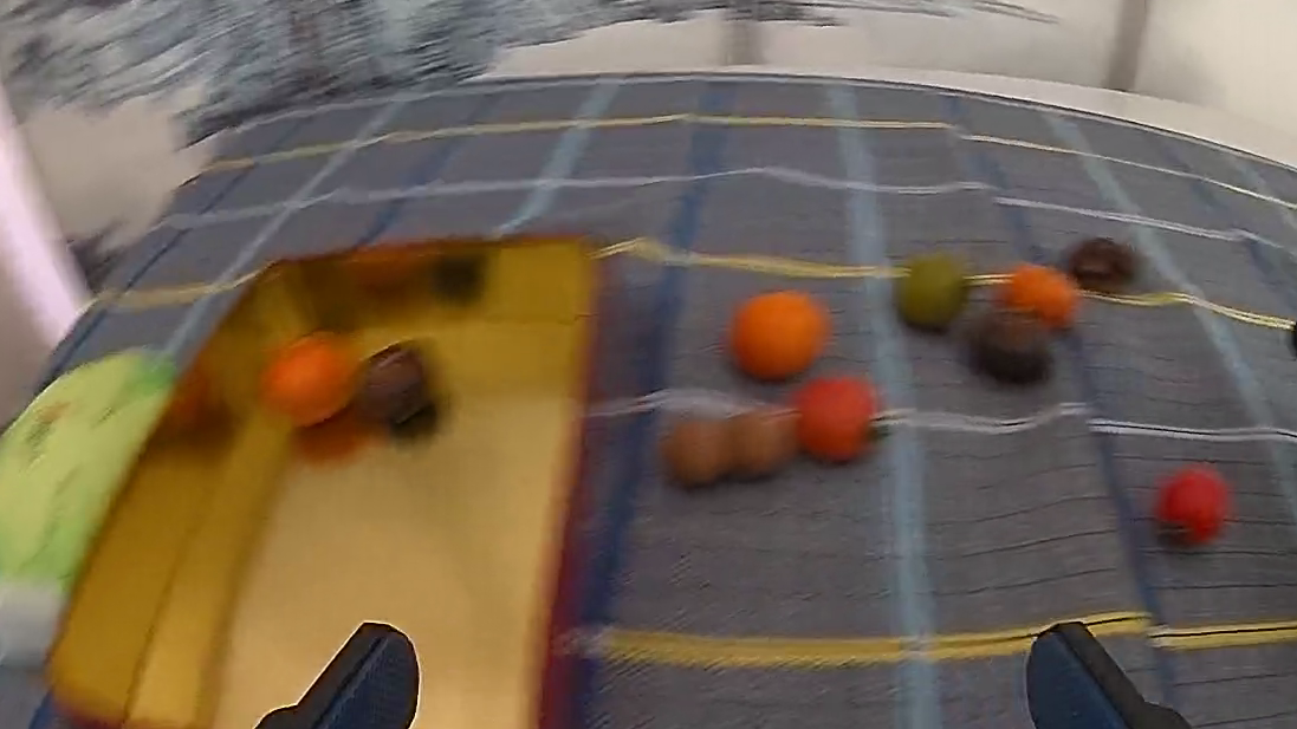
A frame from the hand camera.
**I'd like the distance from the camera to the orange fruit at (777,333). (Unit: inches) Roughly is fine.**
I'd say 12in.

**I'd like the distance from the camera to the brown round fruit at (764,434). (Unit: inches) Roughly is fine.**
I'd say 11in.

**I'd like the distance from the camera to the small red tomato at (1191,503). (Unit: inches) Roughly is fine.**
I'd say 9in.

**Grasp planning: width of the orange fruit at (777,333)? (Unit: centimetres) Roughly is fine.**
4cm or so.

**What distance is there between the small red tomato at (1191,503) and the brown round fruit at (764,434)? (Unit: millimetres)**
Approximately 170mm.

